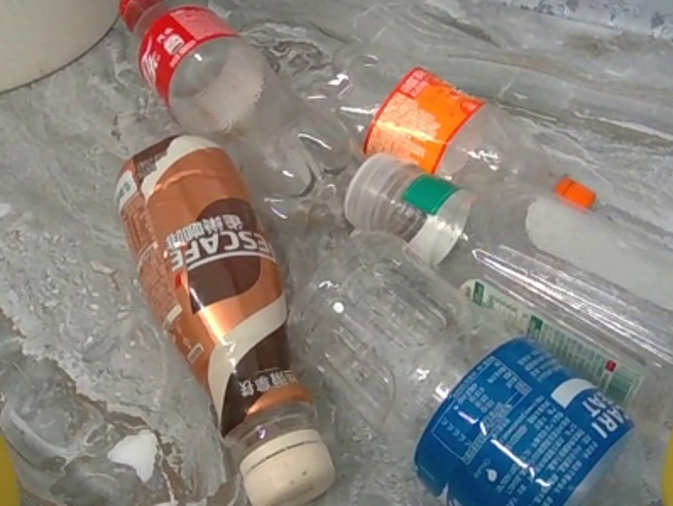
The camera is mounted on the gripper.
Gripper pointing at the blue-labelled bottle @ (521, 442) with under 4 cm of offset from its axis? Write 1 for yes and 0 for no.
0
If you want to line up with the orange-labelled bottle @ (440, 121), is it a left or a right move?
Right
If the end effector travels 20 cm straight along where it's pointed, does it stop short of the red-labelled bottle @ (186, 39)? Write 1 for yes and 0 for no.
1
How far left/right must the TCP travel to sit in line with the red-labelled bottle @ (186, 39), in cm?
Left by 8.2 cm
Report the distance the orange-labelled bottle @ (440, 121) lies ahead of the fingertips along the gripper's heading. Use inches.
9.6 in
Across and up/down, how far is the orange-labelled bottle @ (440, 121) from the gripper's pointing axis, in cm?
Right by 5.4 cm and down by 2.8 cm
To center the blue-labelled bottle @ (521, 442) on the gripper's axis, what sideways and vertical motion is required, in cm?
Right by 5.7 cm and down by 7.7 cm
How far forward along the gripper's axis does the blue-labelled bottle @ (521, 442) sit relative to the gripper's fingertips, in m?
0.080 m
